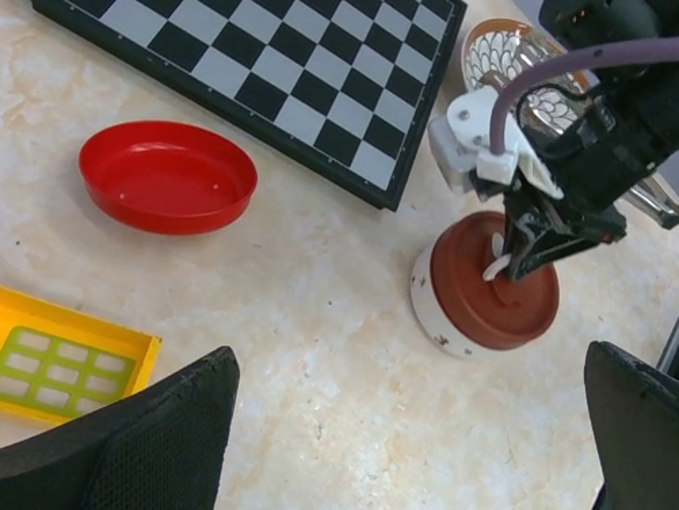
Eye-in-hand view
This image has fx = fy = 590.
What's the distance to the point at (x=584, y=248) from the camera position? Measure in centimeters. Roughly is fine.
41 cm
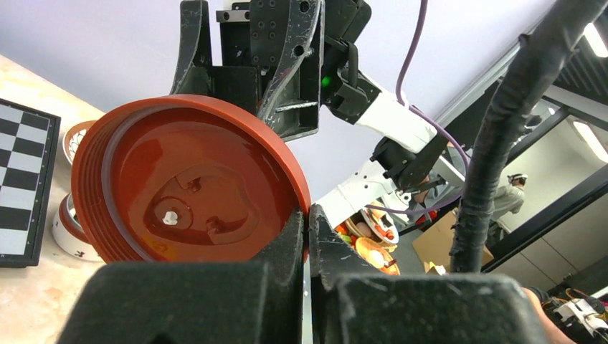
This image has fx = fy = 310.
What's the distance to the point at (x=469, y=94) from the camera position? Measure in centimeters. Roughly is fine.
84 cm
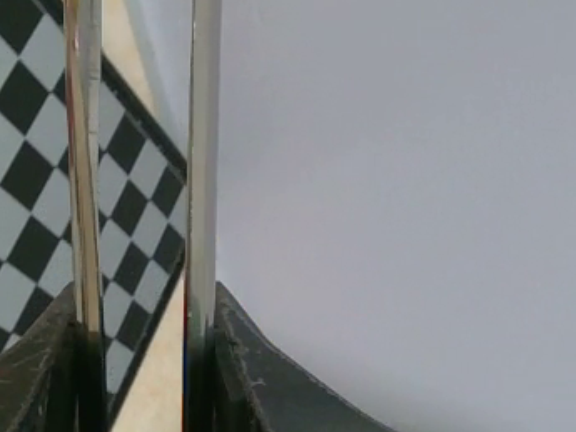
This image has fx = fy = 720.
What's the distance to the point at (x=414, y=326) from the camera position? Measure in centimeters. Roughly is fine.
66 cm
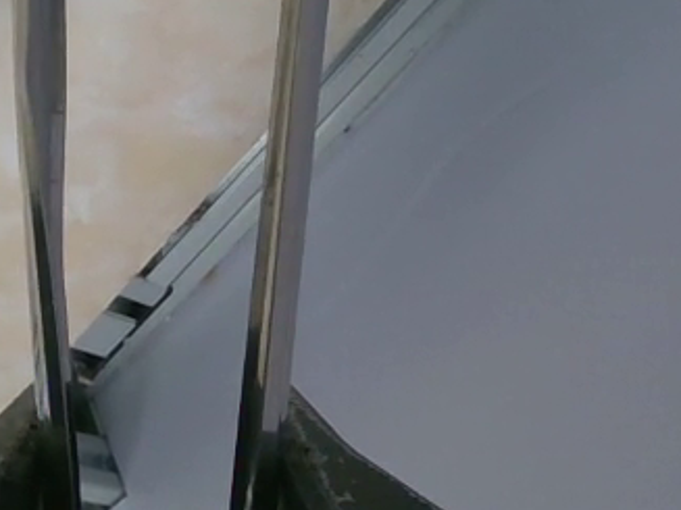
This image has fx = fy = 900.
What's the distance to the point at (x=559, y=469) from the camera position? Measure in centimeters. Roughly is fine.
26 cm
